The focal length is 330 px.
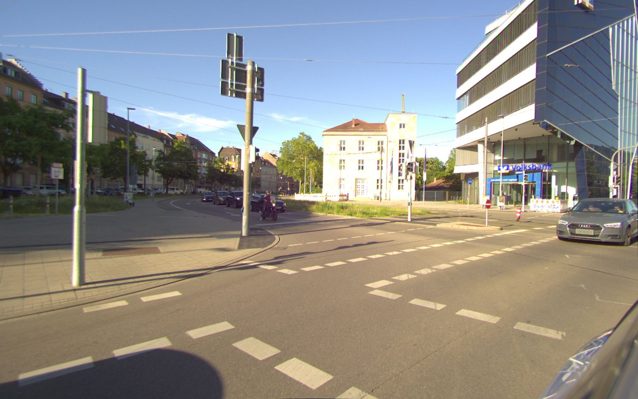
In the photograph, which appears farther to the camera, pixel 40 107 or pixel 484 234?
pixel 40 107

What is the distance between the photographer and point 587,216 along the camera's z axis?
33.9 feet

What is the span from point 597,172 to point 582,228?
32.0m

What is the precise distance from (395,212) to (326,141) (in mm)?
41391

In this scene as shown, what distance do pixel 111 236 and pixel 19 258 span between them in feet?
11.8

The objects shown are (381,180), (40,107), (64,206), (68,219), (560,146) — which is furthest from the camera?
(40,107)

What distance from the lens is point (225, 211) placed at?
91.0 feet

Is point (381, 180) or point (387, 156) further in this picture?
point (387, 156)

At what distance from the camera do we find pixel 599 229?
9879 mm

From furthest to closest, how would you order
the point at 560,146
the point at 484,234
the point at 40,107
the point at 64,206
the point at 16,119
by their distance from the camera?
the point at 40,107
the point at 560,146
the point at 64,206
the point at 16,119
the point at 484,234

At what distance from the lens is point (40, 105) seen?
6014 centimetres

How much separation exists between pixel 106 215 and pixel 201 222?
6.20m

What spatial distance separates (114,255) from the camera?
7.86m

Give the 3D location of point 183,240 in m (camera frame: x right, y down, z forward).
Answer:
(-4.08, 1.35, 10.28)

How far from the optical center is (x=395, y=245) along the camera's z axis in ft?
32.4

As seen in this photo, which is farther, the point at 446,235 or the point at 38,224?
the point at 38,224

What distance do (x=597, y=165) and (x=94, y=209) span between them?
45.7m

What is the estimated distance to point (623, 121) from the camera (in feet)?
122

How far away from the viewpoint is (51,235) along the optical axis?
10435mm

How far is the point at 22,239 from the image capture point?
949 centimetres

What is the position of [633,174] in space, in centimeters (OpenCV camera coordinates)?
(3782, -241, 3914)

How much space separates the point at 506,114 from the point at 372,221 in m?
22.1

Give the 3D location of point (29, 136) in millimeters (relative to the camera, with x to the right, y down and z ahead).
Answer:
(-15814, -3131, 18257)
